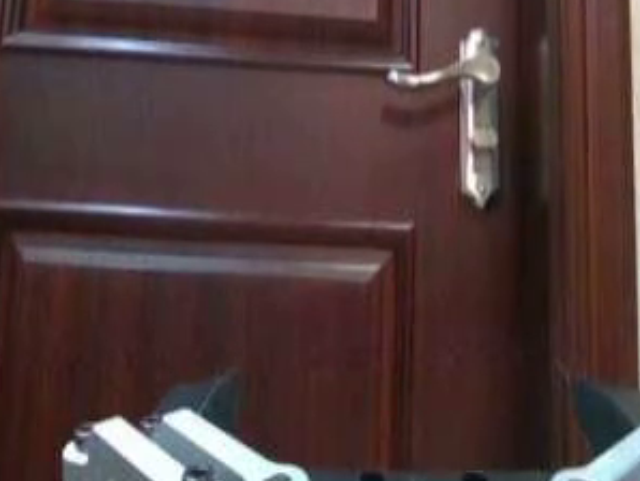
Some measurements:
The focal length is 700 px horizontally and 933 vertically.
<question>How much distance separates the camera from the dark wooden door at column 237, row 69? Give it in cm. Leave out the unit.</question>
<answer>74.9</answer>
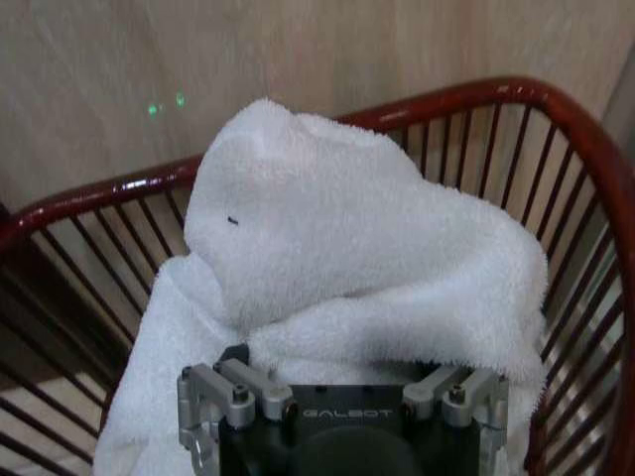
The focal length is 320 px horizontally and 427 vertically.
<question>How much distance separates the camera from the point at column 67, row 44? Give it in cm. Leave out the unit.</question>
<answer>20.6</answer>
